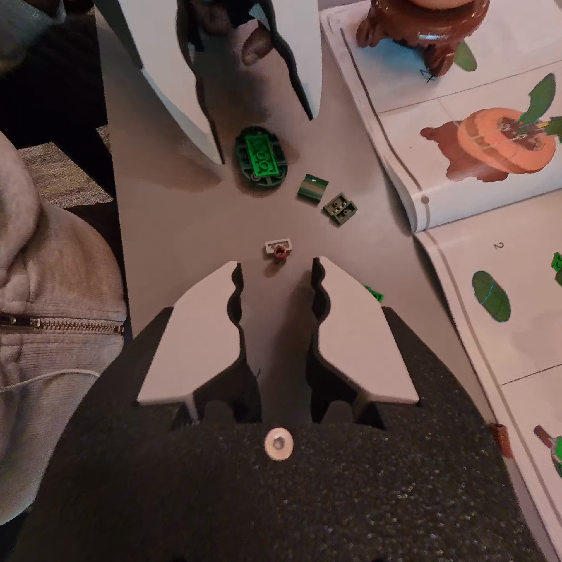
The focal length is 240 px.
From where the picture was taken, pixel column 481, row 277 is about 5.6 inches away.
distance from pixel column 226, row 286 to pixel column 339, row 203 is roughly 3.9 inches
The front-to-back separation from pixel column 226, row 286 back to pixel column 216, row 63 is 3.2 inches.
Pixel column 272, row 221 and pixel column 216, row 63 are 5.5 inches apart.
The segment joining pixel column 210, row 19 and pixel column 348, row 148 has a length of 4.9 inches.
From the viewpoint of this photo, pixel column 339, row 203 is 6.2 inches away.
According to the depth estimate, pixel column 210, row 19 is 6.2 inches from the camera.
